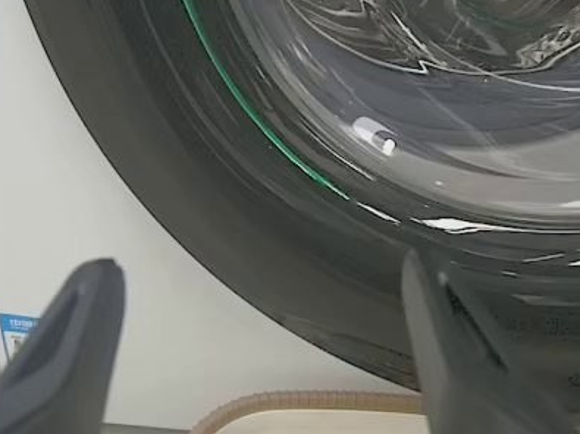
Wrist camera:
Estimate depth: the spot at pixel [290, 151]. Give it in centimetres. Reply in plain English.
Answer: Somewhere near 38.8 cm.
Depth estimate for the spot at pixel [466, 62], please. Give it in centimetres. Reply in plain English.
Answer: Depth: 41.1 cm.
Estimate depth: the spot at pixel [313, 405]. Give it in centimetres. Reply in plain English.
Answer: Looks like 47.5 cm.
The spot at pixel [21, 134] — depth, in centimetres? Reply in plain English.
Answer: It's about 41.3 cm away.
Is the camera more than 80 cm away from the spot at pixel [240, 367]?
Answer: Nope.
